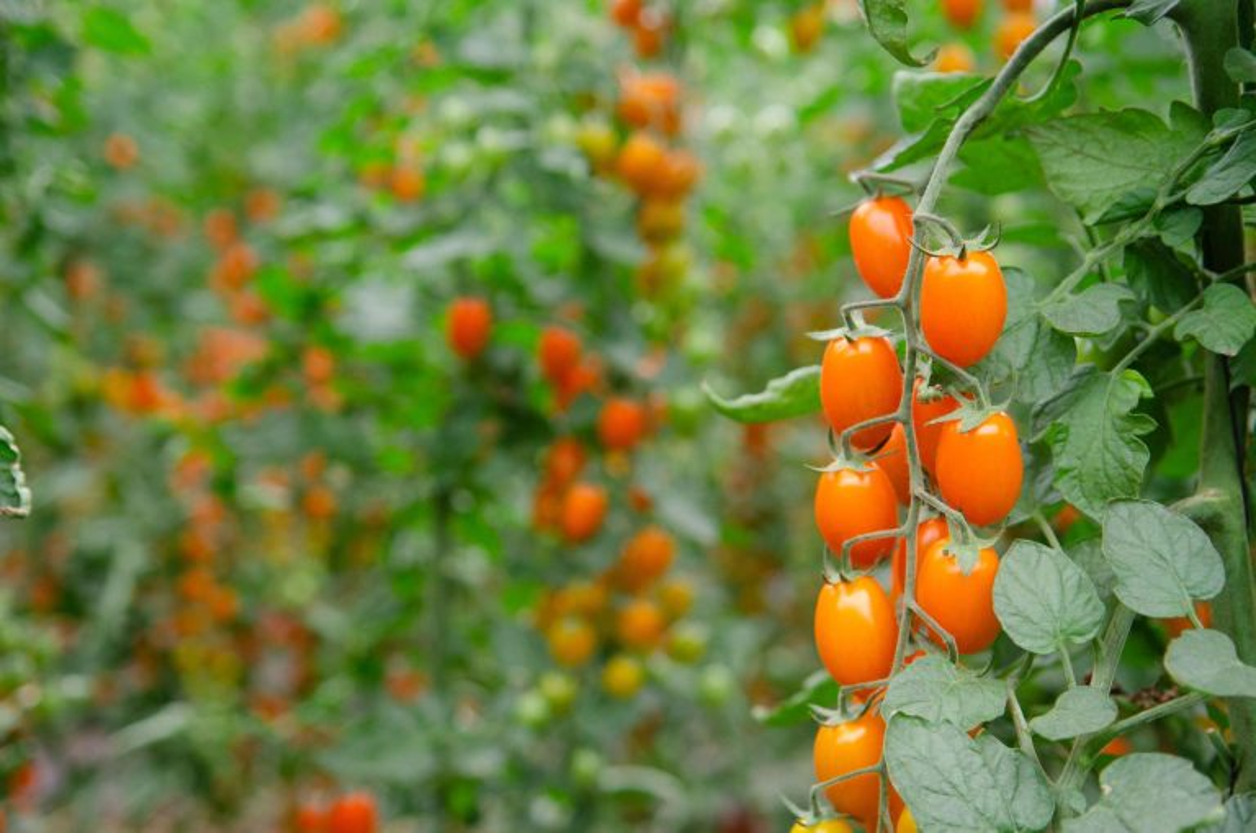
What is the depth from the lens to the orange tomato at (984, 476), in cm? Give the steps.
Edge pixels: (992, 414), (991, 525)
Physical size parallel to the image plane ≈ 3.5 cm
Size in the image = sqrt((992 - 991)^2 + (525 - 414)^2) = 111 px
Focal length ≈ 3310 px
Depth = focal length * physical size / size in the image = 3310 * 3.5 / 111 = 104.4 cm
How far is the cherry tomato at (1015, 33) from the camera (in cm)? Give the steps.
Edge pixels: (1033, 14), (997, 54)
Physical size parallel to the image plane ≈ 3.0 cm
Size in the image = sqrt((1033 - 997)^2 + (54 - 14)^2) = 54 px
Depth = focal length * physical size / size in the image = 3310 * 3.0 / 54 = 183.9 cm
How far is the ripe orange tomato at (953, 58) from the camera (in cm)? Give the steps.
Edge pixels: (932, 62), (974, 62)
Physical size parallel to the image plane ≈ 2.6 cm
Size in the image = 974 - 932 = 42 px
Depth = focal length * physical size / size in the image = 3310 * 2.6 / 42 = 204.9 cm
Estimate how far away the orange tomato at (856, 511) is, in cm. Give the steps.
Edge pixels: (855, 468), (855, 568)
Physical size parallel to the image plane ≈ 3.2 cm
Size in the image = 568 - 468 = 100 px
Depth = focal length * physical size / size in the image = 3310 * 3.2 / 100 = 105.9 cm
